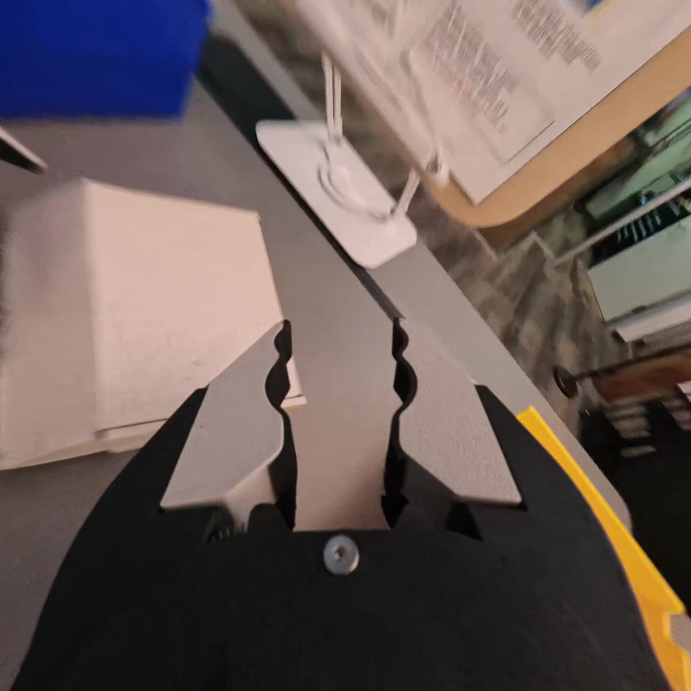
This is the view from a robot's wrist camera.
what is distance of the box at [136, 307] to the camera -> 0.162 m
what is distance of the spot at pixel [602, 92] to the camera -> 0.212 m
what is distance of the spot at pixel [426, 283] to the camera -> 0.431 m
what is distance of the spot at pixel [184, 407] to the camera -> 0.085 m
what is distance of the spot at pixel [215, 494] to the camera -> 0.063 m
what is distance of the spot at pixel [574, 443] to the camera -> 0.466 m
